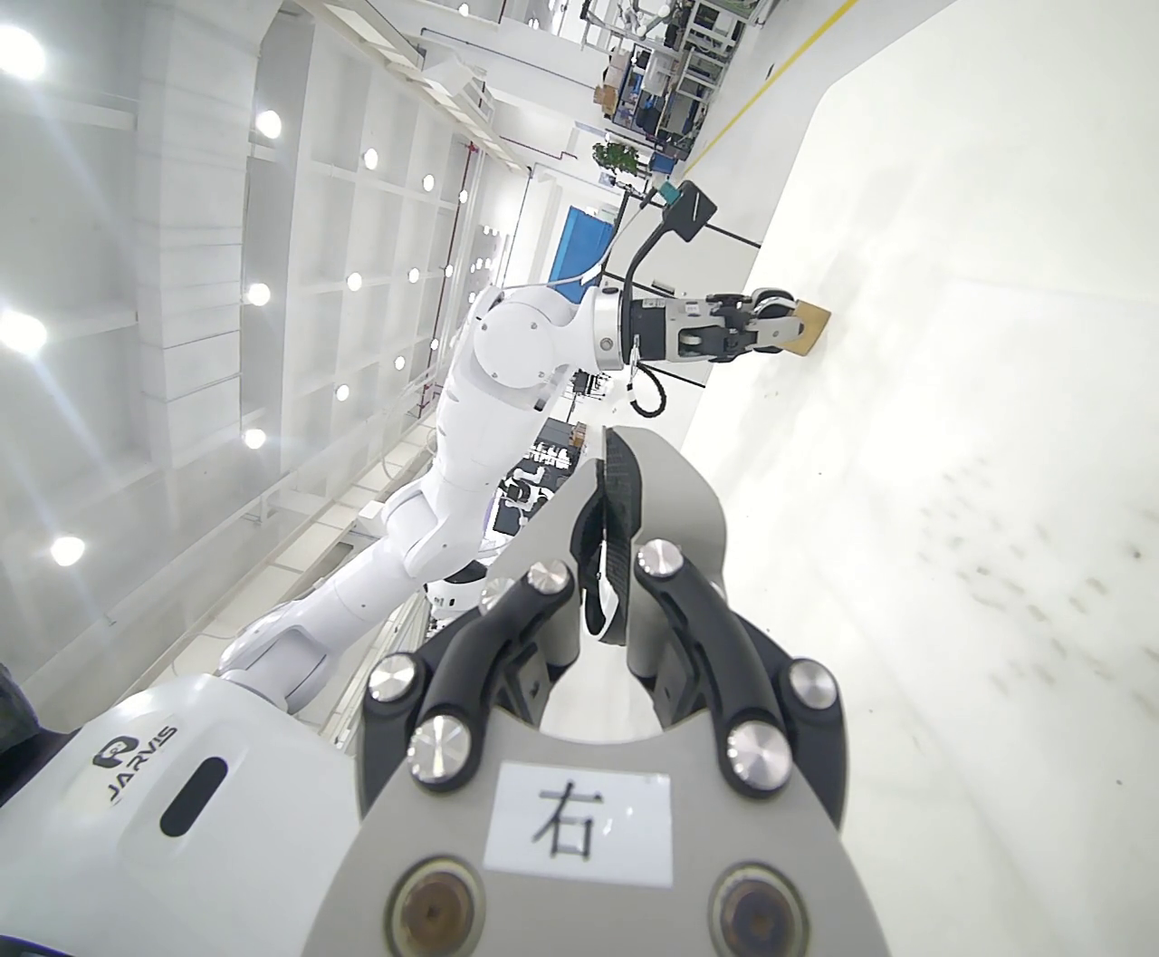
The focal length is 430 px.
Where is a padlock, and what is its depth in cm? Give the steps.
Position in the image: (808, 326)
Edges: (793, 353), (815, 306)
Apparent size = √((815 − 793)² + (353 − 306)²) = 52 px
Physical size ≈ 4.4 cm
Depth = focal length × physical size ÷ apparent size = 430 × 4.4 ÷ 52 = 36.4 cm
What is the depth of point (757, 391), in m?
0.487
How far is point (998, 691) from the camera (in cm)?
17.0
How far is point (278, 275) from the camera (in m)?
3.655
